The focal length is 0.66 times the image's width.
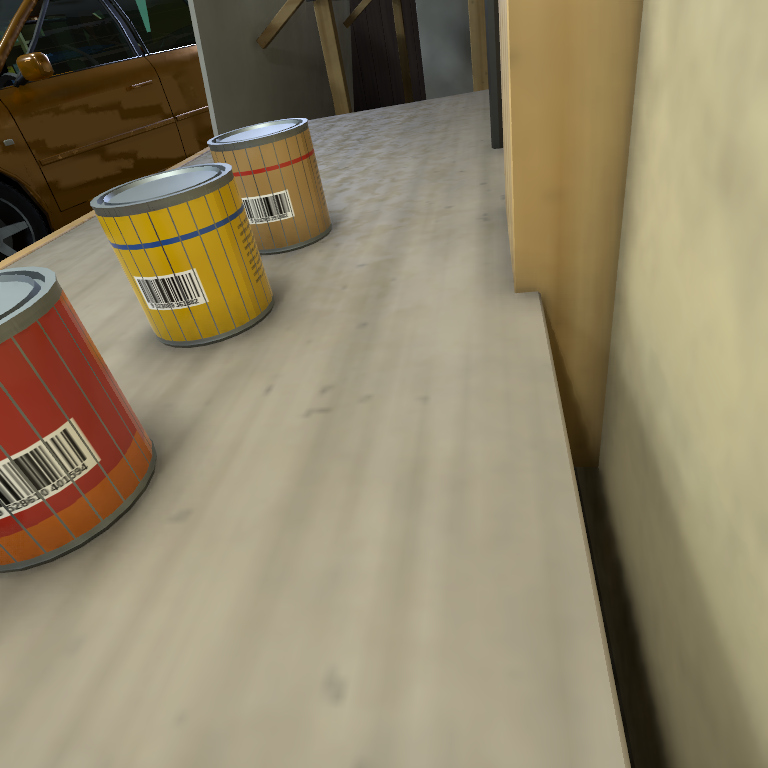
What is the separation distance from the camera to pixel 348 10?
11.901ft

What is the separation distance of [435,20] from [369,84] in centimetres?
230.8

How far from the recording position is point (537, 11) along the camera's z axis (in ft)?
1.00

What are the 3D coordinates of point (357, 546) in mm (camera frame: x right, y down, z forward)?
(-12, 76, 241)

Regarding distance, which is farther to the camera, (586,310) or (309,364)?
(586,310)

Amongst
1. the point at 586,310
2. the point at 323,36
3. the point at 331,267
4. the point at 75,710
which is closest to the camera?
the point at 75,710

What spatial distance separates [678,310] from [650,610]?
0.679 feet

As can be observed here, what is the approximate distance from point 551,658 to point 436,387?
176mm

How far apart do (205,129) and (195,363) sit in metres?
4.08

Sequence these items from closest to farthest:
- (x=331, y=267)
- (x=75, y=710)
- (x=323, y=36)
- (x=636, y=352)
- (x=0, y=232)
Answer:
(x=75, y=710) → (x=636, y=352) → (x=331, y=267) → (x=323, y=36) → (x=0, y=232)

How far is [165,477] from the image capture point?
305 millimetres

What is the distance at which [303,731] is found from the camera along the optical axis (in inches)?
7.13

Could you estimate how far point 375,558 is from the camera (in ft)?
0.77

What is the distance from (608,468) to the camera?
18.16 inches

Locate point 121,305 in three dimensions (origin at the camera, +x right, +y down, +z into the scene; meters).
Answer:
(-0.276, -0.082, 0.541)

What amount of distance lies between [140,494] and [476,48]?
2214mm

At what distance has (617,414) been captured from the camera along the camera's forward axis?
1.359ft

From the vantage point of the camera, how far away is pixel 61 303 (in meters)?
0.25

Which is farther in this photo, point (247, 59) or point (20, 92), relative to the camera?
point (20, 92)

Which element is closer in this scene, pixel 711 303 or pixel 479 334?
pixel 711 303

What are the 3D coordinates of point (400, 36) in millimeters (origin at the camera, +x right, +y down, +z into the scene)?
(121, -2554, 3783)

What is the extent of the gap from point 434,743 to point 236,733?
0.233ft

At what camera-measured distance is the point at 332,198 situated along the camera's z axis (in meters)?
0.74
